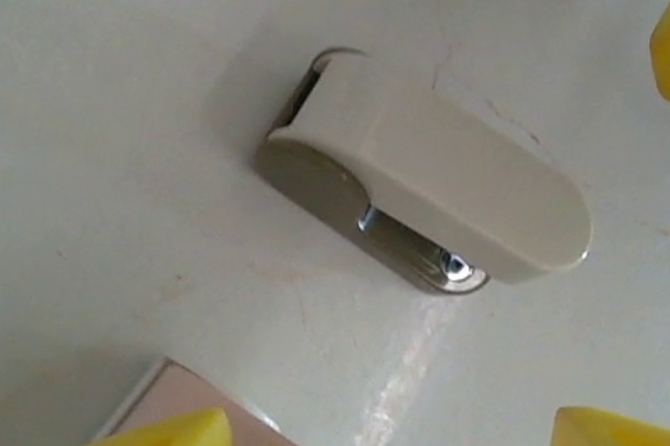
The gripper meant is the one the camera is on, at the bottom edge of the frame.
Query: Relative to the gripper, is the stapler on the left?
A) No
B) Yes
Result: A
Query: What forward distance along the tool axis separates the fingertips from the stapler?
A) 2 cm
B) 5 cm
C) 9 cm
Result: B
